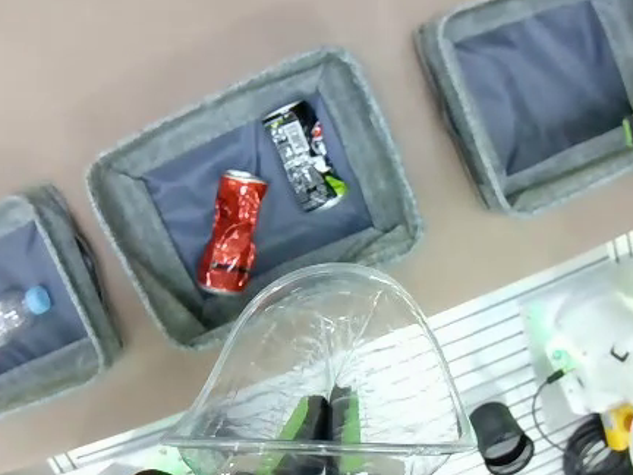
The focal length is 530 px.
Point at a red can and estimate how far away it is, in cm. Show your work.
Location: (229, 257)
Opposite edges: (219, 292), (248, 174)
Span in pixels = sqrt((248 - 219)^2 + (292 - 174)^2) = 122 px
Physical span: about 12.5 cm
Distance from the camera = focal length * physical span / span in pixels = 530 * 12.5 / 122 = 54.3 cm
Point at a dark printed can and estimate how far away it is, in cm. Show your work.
Location: (293, 126)
Opposite edges: (285, 107), (329, 207)
Span in pixels = sqrt((329 - 285)^2 + (207 - 107)^2) = 109 px
Physical span: about 10.8 cm
Distance from the camera = focal length * physical span / span in pixels = 530 * 10.8 / 109 = 52.5 cm
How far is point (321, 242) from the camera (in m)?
0.583
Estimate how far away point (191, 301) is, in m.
0.587
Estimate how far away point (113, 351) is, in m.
0.569
